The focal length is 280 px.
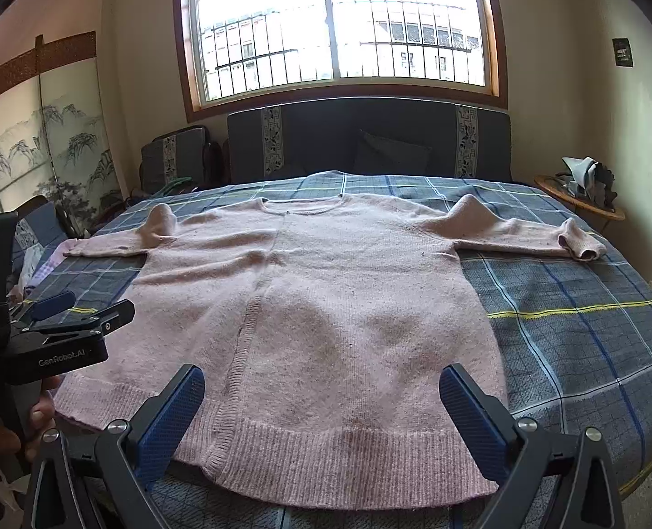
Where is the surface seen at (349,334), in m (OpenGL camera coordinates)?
(0.020, -0.058, -0.225)

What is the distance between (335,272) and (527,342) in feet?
0.727

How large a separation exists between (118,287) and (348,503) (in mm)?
432

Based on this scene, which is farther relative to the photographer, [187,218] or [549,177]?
[549,177]

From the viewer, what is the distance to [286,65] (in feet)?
4.999

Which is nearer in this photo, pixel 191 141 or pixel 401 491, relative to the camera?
pixel 401 491

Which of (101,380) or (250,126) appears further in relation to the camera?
(250,126)

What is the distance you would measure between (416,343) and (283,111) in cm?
147.9

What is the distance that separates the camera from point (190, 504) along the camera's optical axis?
0.367ft

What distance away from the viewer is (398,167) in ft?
4.079

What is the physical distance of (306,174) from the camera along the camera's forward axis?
1.445 meters

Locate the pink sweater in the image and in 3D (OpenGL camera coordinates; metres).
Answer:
[323,312], at (-0.002, -0.043, -0.248)

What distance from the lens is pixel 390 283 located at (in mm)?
291

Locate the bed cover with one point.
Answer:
[586,339]

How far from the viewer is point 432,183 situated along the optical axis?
0.627 metres

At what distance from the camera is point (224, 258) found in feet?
1.232

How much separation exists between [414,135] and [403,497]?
142.9 cm

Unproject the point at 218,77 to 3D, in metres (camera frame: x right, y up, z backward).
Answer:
(-0.770, 1.389, -1.604)

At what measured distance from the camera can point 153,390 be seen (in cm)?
19.0
